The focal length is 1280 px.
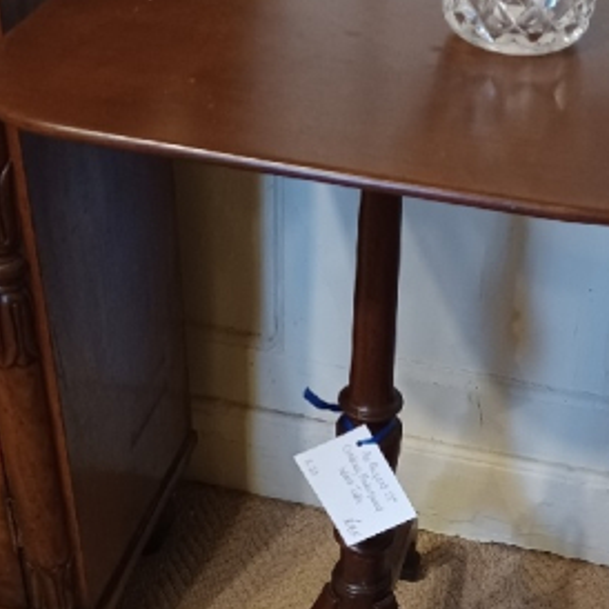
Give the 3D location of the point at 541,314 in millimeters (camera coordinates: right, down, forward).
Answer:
(261, 11, 1402)

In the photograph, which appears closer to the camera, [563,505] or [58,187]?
[58,187]

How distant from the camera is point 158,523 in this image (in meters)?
1.51

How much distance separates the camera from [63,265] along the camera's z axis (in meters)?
1.14

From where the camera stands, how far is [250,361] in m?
1.55

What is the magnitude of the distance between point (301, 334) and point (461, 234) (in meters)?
0.24

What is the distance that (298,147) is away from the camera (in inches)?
29.9

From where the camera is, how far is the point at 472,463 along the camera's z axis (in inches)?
60.1

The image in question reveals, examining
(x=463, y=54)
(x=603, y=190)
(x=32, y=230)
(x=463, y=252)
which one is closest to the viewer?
(x=603, y=190)

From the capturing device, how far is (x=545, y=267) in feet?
4.49

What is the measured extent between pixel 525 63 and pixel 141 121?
0.91 ft

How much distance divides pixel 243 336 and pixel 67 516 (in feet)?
1.25

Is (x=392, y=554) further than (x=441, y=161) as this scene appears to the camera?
Yes

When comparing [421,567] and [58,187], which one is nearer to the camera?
[58,187]

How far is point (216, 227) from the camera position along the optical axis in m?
1.47

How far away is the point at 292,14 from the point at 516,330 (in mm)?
586

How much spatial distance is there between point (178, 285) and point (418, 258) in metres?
0.27

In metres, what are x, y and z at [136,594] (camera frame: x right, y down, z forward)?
(-0.20, 0.34, 1.49)

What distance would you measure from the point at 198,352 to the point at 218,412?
85mm

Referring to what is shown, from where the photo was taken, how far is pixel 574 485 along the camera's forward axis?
1.50 meters

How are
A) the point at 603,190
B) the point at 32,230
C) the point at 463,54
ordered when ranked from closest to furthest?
the point at 603,190 → the point at 463,54 → the point at 32,230

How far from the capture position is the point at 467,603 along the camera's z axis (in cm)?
149

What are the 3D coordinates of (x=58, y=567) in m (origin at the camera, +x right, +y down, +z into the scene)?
(-0.24, 0.26, 1.25)
